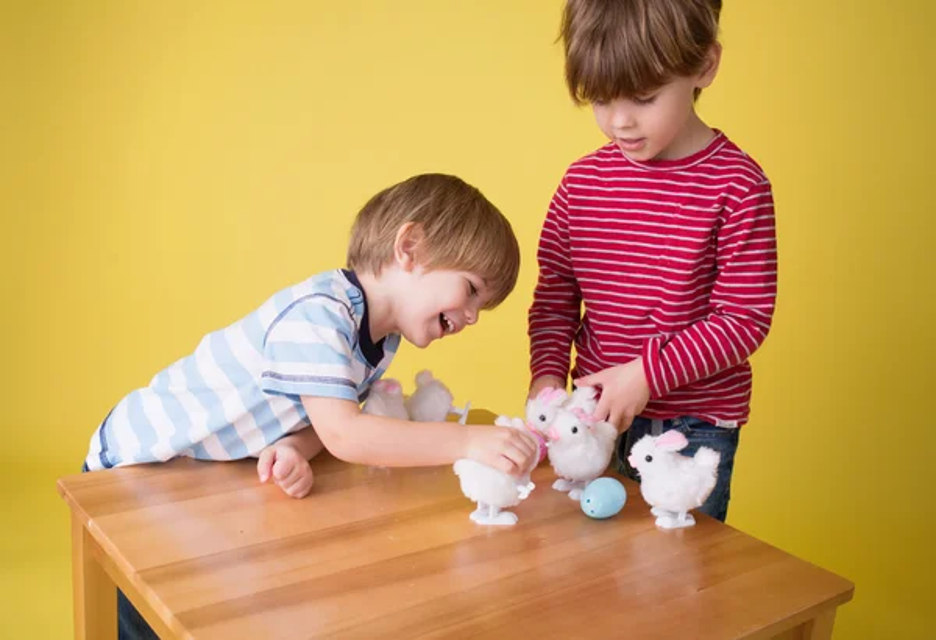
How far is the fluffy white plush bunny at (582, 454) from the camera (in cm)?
110.3
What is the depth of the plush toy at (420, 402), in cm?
124.3
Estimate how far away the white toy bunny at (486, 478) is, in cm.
101.2
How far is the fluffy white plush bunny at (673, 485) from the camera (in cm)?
104.2
